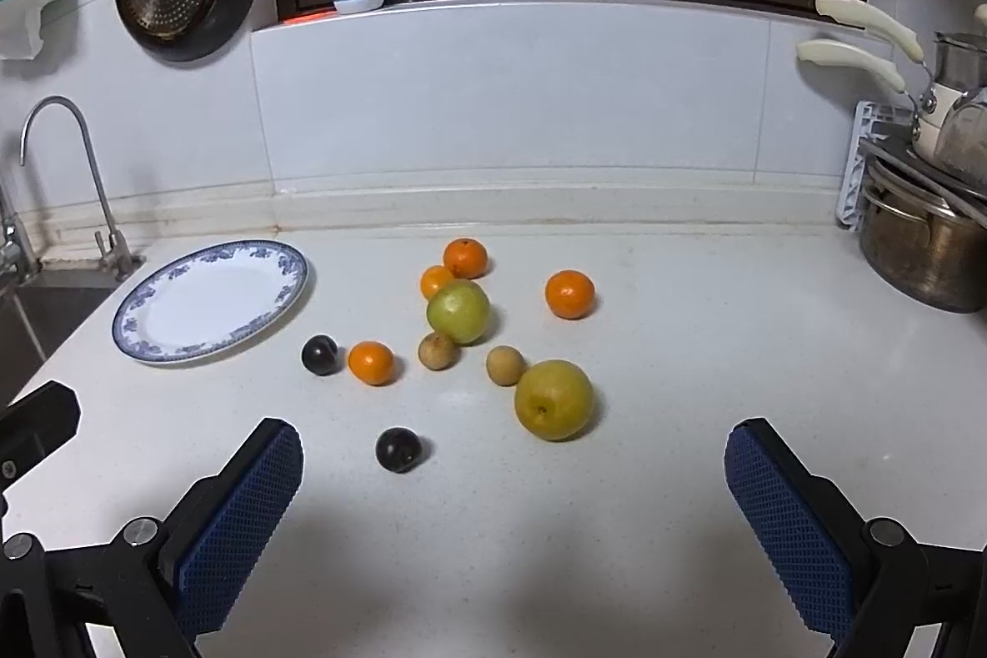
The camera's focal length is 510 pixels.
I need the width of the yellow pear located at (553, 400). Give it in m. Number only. 0.051
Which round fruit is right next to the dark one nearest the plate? A small orange fruit
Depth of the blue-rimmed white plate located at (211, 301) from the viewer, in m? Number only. 0.448
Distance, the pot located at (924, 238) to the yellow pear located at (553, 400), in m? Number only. 0.411
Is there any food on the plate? No, the plate is empty.
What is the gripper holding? Nothing
